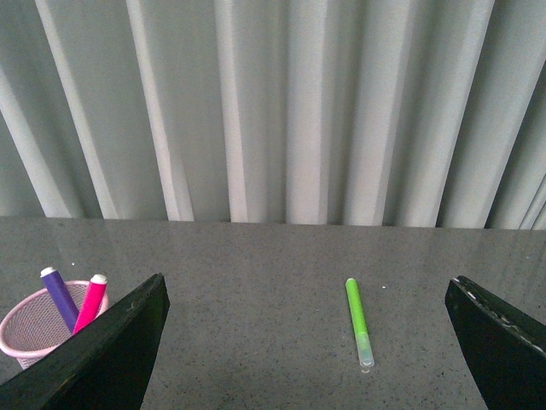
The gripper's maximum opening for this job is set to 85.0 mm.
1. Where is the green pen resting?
The green pen is lying on the dark grey surface, between the two gripper fingers.
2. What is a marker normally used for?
A marker is normally used for writing, drawing or colouring.
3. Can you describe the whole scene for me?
A dark grey speckled surface stands in front of a pale grey pleated curtain. Some colourful pens and a small container are on the surface, and black gripper fingers show at the lower left and lower right.
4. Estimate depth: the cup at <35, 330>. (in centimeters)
~33.7 cm
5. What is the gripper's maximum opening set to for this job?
The gripper's maximum opening is set to 85.0 mm.
